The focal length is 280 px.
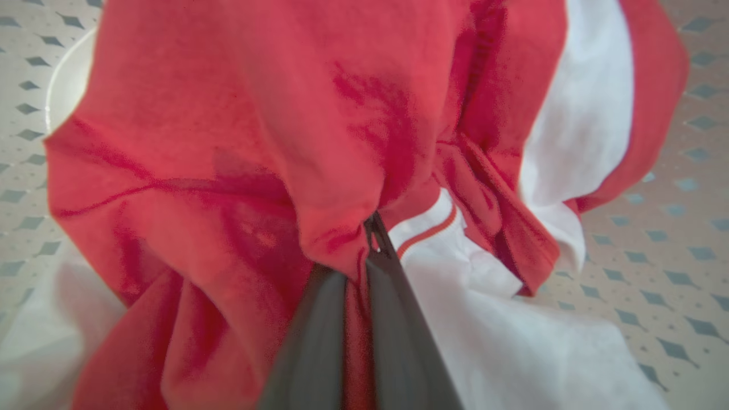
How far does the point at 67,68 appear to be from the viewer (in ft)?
0.36

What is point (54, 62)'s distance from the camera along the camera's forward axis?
0.11m

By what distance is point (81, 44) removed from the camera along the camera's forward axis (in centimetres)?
10.8

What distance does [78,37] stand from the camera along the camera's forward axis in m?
0.11
